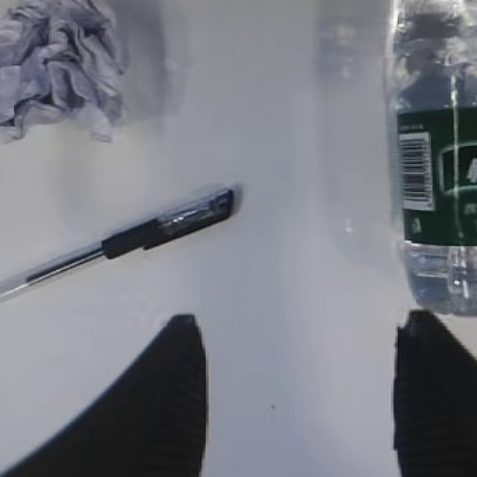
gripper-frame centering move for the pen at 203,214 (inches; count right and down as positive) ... -1.6, 2.9
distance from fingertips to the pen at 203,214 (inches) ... 8.3
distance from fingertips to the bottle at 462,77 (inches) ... 6.7
